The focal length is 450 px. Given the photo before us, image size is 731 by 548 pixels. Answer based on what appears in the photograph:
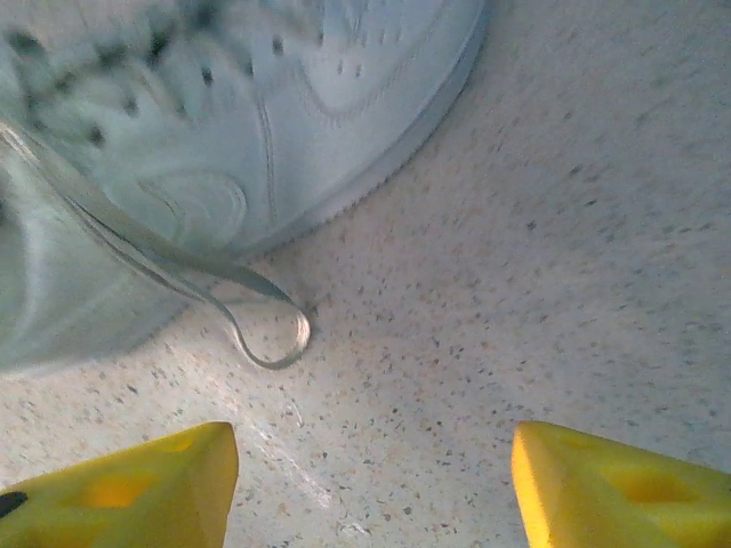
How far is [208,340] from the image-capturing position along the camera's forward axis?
0.22 meters

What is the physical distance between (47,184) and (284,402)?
0.14 metres

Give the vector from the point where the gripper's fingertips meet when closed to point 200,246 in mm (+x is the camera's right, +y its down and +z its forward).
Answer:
(-62, -46, 69)

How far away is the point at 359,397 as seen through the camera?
0.21 metres

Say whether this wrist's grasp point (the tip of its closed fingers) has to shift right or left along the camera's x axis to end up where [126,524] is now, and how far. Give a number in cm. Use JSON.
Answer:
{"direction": "left", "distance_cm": 3.3}

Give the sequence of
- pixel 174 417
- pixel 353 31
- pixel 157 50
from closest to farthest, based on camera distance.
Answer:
pixel 157 50, pixel 353 31, pixel 174 417

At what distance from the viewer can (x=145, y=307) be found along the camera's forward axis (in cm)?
17.2

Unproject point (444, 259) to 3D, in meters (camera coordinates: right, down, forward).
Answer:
(0.036, -0.009, 0.208)

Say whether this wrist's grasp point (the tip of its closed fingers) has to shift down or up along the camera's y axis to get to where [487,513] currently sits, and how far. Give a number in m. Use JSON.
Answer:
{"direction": "down", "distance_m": 0.074}

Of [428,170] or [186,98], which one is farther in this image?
[428,170]

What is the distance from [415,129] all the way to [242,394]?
0.488ft

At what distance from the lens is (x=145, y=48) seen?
5.04 inches

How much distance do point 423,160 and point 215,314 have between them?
125 millimetres

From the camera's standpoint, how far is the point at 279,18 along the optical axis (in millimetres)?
145

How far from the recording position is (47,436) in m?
0.23

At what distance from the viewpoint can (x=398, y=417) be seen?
0.21 m

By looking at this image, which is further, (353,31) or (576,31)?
(576,31)

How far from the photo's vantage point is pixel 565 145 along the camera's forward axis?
20.2 centimetres

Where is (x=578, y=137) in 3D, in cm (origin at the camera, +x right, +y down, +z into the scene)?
(9.6, -6.4, 20.1)

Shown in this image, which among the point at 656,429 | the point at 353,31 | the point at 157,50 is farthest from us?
the point at 656,429

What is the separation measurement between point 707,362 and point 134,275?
0.23m

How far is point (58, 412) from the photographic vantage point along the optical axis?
0.754 feet

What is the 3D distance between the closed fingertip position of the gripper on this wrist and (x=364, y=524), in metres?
0.14

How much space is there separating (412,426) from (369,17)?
171mm

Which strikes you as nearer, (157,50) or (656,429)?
(157,50)

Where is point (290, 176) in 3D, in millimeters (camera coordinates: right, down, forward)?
(-28, -38, 165)

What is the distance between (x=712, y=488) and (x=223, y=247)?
15.6 cm
